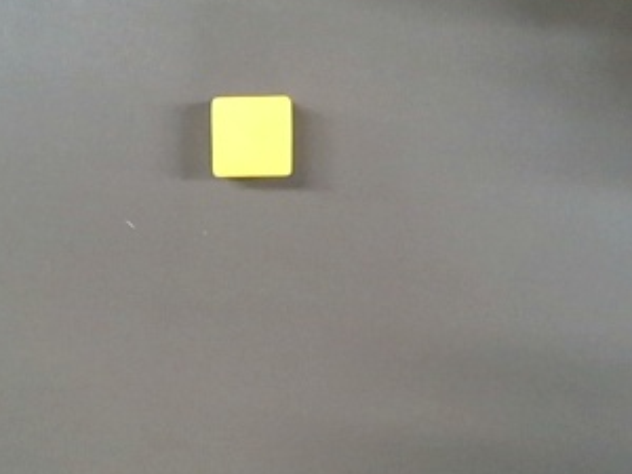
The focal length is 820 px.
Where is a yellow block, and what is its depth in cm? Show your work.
Pixel: (253, 127)
Opposite edges: (211, 136), (291, 136)
Size in the image = 291 - 211 = 80 px
Actual size: about 5.0 cm
Distance from the camera = focal length * actual size / size in the image = 820 * 5.0 / 80 = 51.2 cm
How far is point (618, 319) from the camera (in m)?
0.565
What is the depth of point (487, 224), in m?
0.560
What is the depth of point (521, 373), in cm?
57.2
